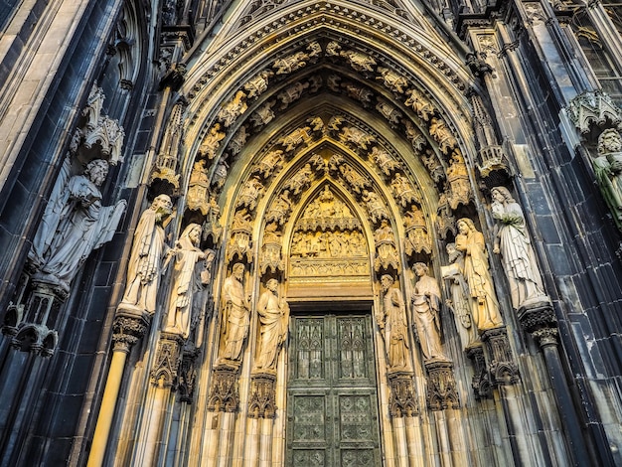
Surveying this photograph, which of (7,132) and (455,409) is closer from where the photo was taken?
(7,132)

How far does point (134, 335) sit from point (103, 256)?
111cm

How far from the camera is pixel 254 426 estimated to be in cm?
709

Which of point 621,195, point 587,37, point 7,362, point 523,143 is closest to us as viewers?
point 7,362

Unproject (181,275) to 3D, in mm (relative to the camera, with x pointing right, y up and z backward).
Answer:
(-1731, -564, -6062)

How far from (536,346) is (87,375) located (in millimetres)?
4898

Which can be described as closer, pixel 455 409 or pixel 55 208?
pixel 55 208

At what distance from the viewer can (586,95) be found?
18.5 feet

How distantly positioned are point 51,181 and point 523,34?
6.83 metres

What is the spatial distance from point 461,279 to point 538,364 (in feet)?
5.65

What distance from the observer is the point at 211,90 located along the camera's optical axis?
7773 millimetres

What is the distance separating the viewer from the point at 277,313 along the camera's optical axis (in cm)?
790

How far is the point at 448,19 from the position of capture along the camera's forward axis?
339 inches

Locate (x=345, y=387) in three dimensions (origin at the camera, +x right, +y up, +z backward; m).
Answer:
(0.60, -2.68, -7.93)

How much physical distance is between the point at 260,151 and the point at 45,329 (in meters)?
5.83

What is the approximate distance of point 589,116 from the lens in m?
5.47

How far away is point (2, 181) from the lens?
370 centimetres

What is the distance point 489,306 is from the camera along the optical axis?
5.81 metres

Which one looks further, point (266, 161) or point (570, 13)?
point (266, 161)

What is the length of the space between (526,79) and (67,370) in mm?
7112

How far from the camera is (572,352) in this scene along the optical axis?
4.70 metres

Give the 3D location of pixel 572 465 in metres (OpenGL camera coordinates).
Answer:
(2.58, -2.29, -4.48)

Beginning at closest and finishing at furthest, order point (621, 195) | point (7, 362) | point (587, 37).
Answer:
point (7, 362) → point (621, 195) → point (587, 37)
